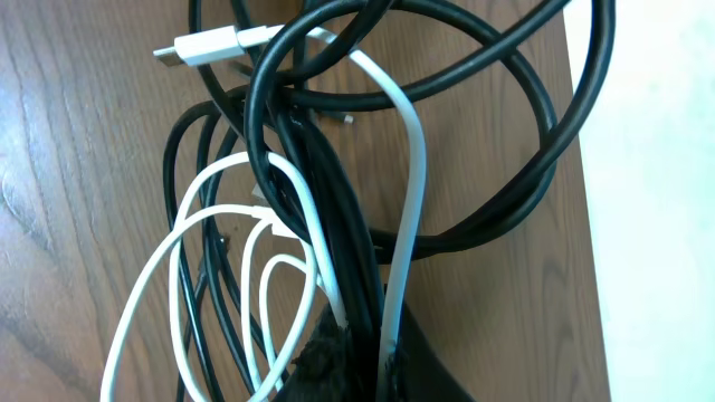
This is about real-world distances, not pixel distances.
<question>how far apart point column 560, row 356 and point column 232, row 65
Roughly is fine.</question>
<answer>Approximately 49 centimeters</answer>
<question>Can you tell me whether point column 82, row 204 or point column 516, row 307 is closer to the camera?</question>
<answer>Point column 82, row 204</answer>
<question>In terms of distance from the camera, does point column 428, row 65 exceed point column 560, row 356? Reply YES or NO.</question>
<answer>NO</answer>
